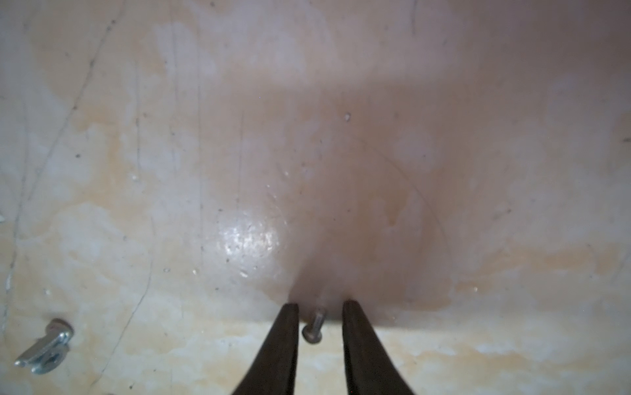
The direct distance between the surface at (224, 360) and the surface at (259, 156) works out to 99 millimeters.
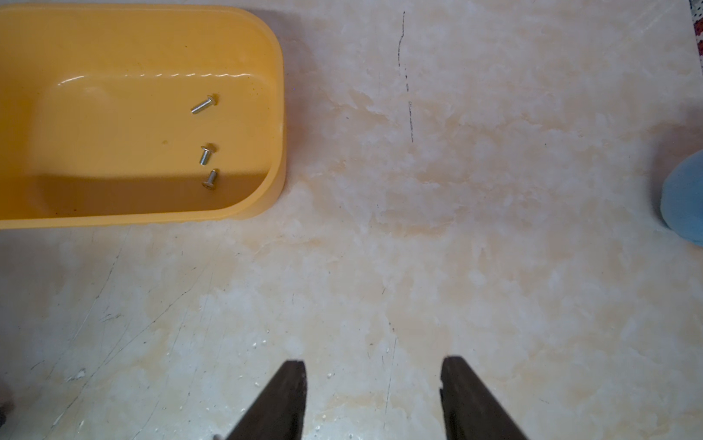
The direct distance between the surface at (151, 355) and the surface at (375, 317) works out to 193 millimeters.
